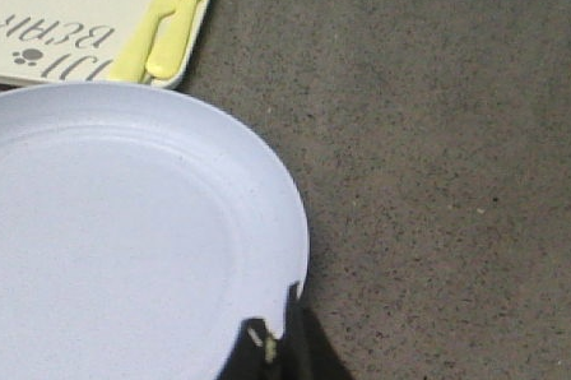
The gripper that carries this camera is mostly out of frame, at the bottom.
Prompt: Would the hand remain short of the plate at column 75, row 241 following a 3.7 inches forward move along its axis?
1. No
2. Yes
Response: 2

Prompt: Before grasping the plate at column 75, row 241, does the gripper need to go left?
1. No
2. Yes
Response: 2

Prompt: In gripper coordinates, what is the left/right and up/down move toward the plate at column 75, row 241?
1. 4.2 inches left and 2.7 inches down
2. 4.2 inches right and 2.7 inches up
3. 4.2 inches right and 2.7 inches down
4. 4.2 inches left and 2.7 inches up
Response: 1

